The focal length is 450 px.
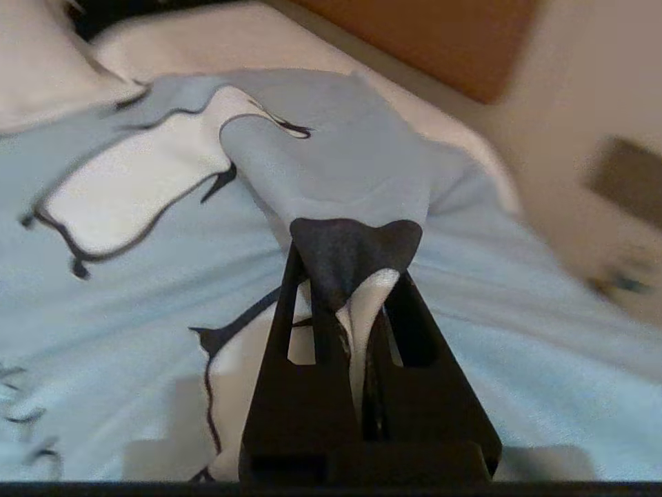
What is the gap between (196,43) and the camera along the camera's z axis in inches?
37.14

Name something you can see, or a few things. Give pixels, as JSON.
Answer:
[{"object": "penguin pillow", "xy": [156, 227]}]

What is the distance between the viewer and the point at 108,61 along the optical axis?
36.58 inches

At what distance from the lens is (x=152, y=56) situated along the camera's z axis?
89.6 cm

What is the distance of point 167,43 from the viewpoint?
93.3cm
